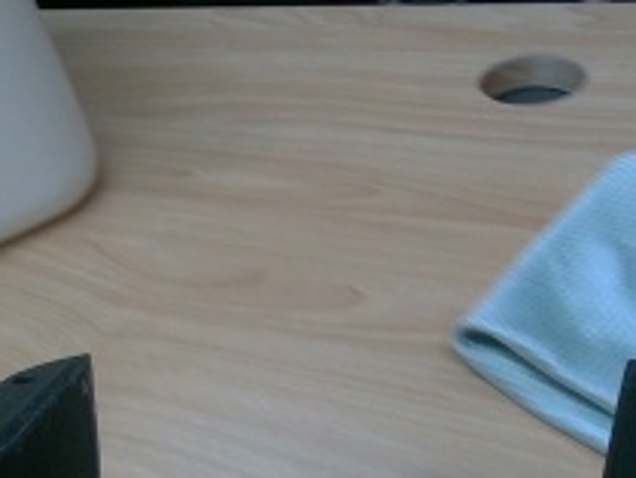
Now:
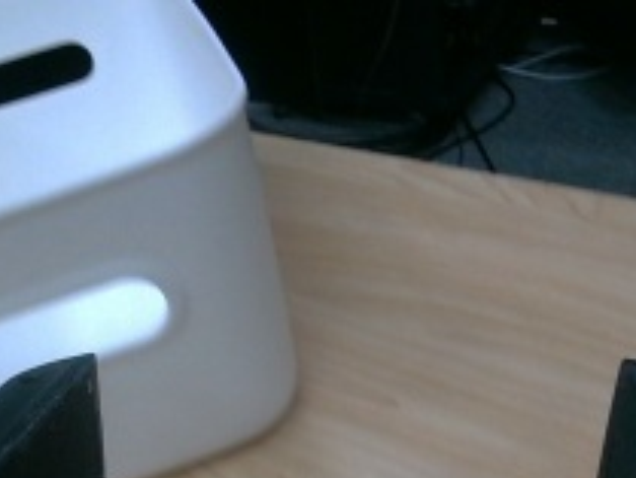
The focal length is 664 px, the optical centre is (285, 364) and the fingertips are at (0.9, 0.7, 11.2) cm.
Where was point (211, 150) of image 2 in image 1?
out of view
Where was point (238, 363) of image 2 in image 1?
[17, 116]
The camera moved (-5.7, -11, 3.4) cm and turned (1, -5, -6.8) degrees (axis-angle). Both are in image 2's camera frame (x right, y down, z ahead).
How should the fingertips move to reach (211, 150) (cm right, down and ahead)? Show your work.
In image 1: out of view, so can't triangulate
Depth ≈ 19.1 cm
Right of the camera = (x - centre x) × depth / focal length = (211 - 285) × 19.1 / 664 = -2.1 cm
Down from the camera = (y - centre y) × depth / focal length = (150 - 364) × 19.1 / 664 = -6.2 cm
Offset = (right, down, depth) - fingertips = (-2.1, -6.2, 19.1) - (0.9, 0.7, 11.2) = (-3.0, -6.9, 7.9) cm
Would closing now pinch that exact spot? no
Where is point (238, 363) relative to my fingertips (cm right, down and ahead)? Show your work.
In image 1: (17, 116)
Lens distortion: small
Without the rotation = (17, 116) rotated by (-1, 5, 6.8) degrees = (113, 110)
Parallax in y = 110 - 363 = -253 px
Pixels from centre = 110 - 364 = -254 px
Depth = (focal length × move down - pixels from centre × move ahead) / parallax = (664 × (-11) - (-254) × 3.4) / (-253) = (-7304 - (-863.6)) / (-253) = -6440.4 / (-253) = 25.5 cm
Right of the camera = (x - centre x) × depth / focal length = (238 - 285) × 25.5 / 664 = -1.8 cm
Down from the camera = (y - centre y) × depth / focal length = (363 - 364) × 25.5 / 664 = 0.0 cm
Offset = (right, down, depth) - fingertips = (-1.8, 0.0, 25.5) - (0.9, 0.7, 11.2) = (-2.7, -0.7, 14.3) cm
Would closing now pinch that exact spot? no
